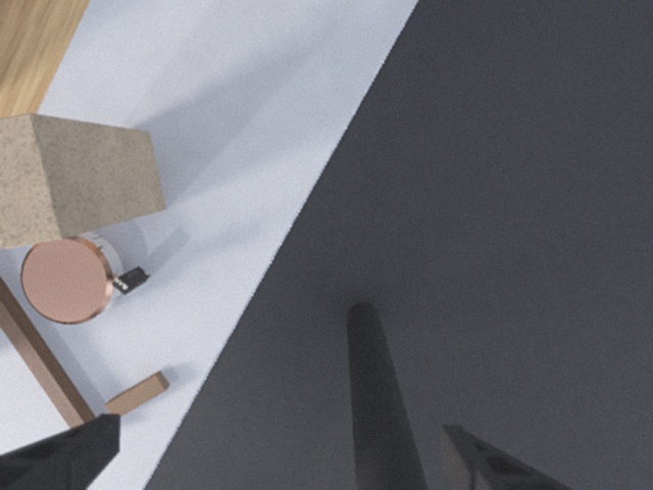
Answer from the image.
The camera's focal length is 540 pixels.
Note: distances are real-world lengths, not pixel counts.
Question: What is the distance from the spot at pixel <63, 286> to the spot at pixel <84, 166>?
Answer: 6.9 in

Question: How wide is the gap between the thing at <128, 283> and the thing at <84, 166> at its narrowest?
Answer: 1.9 in

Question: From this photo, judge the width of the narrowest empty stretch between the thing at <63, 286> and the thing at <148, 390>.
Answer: 3.1 in

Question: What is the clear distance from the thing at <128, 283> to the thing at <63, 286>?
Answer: 0.3 in

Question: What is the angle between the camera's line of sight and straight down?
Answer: 9 deg

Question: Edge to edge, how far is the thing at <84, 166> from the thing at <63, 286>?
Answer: 1.2 in

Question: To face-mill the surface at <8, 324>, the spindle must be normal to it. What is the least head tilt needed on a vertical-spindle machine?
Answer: 1 deg

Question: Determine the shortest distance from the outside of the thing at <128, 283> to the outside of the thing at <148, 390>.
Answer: 3.5 in

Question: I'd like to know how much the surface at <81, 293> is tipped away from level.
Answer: 0 deg

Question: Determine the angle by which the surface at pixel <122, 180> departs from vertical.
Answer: 0 deg

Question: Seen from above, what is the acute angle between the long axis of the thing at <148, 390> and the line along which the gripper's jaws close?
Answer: 33 deg

